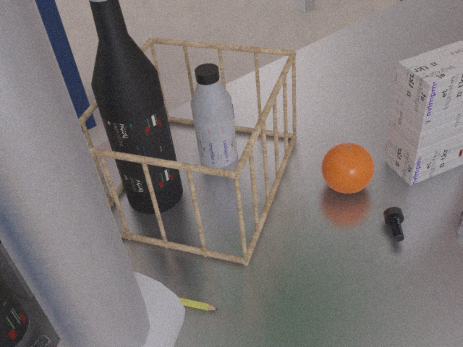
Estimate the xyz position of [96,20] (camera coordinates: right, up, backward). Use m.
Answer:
(-0.137, 0.156, -0.535)

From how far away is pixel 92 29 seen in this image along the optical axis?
2.990 metres

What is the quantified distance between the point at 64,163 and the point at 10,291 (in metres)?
0.357

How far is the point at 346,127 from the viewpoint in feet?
2.587

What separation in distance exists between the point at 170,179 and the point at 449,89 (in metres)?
0.351

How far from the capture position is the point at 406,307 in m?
0.558

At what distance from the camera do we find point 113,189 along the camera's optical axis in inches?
23.74

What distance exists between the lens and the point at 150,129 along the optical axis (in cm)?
60.6

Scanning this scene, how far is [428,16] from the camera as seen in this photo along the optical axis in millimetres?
1014

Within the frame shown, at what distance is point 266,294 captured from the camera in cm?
58.6

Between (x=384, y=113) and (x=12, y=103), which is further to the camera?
(x=384, y=113)

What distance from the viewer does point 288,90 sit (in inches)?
34.43

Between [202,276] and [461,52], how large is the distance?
40.4 cm

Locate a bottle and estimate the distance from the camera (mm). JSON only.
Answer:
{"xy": [213, 119], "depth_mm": 670}

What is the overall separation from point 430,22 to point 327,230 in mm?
566

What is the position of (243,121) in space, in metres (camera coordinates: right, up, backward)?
(0.019, 0.081, -0.822)

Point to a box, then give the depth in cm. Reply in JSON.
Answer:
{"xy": [427, 115], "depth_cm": 61.2}

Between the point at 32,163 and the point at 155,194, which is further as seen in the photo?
the point at 155,194

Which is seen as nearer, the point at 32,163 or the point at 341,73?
the point at 32,163
